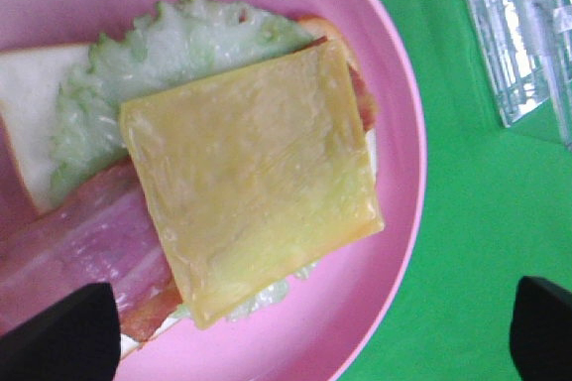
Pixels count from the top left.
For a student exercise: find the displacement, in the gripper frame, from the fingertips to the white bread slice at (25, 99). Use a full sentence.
The TCP reaches the white bread slice at (25, 99) after a tool-frame translation of 10 cm left, 4 cm up and 7 cm forward.
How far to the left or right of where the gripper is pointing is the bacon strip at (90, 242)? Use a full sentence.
To be in line with the bacon strip at (90, 242), the fingertips should slide 8 cm left.
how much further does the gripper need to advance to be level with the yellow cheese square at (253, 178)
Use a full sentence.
Looking down the gripper's axis, the fingertips are behind the yellow cheese square at (253, 178) by 8 cm.
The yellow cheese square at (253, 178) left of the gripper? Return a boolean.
true
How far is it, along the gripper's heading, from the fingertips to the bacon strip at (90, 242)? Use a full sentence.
The approach depth from the fingertips to the bacon strip at (90, 242) is about 6 cm.
